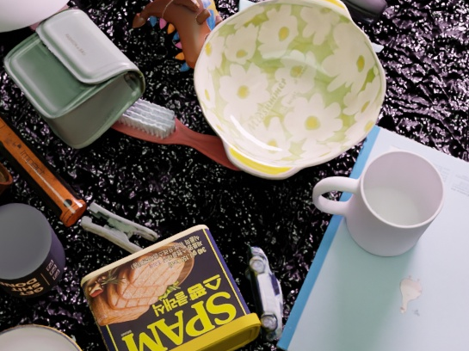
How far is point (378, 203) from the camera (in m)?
0.699
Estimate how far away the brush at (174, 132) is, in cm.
81.6
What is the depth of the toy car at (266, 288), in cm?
74.0
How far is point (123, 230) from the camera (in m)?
0.766
